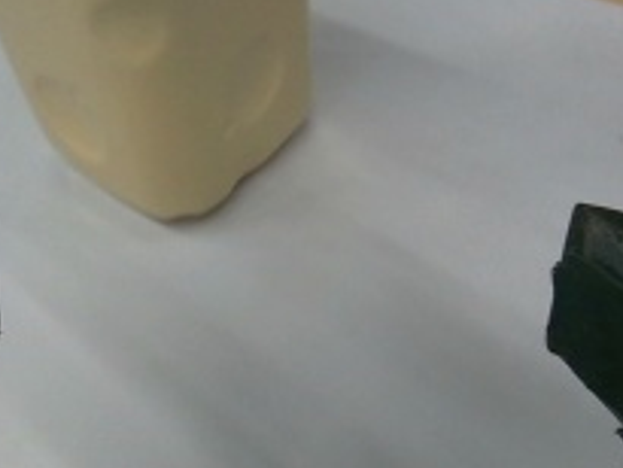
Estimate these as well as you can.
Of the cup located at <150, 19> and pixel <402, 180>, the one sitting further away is pixel <402, 180>.
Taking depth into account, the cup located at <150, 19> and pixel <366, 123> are 4.5 inches apart.
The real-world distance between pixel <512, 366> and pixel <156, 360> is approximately 4.0 inches.
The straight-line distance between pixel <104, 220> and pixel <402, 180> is 4.2 inches.
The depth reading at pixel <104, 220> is 9.0 inches.
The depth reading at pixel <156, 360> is 7.7 inches.
